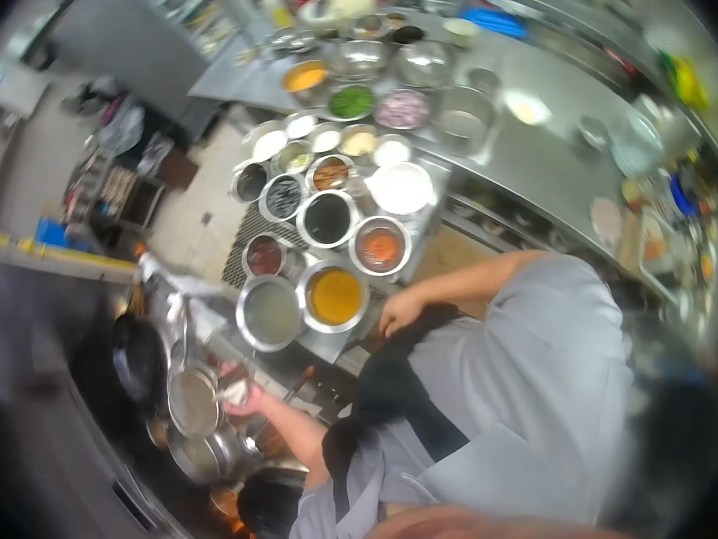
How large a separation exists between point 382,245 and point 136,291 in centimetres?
118.5

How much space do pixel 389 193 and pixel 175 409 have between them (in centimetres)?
100.7

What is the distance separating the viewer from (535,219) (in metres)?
0.924

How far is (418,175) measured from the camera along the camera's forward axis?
683mm

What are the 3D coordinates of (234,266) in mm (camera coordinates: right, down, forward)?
(-842, -16, 1736)

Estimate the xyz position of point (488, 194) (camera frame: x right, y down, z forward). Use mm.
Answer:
(508, -287, 963)

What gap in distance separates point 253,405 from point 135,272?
3.054 ft

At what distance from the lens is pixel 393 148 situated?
0.756 meters

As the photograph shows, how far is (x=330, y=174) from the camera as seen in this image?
824 millimetres

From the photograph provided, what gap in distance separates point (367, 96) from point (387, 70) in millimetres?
157

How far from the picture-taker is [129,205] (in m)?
1.503

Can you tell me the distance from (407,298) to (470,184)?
0.650 metres

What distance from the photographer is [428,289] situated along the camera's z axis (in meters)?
0.537

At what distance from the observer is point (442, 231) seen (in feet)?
5.719

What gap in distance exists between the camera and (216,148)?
1845mm

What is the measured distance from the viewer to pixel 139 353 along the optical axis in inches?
36.46

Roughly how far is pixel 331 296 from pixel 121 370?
117.7cm

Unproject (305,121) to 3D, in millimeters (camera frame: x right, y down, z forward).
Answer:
(-181, -504, 834)
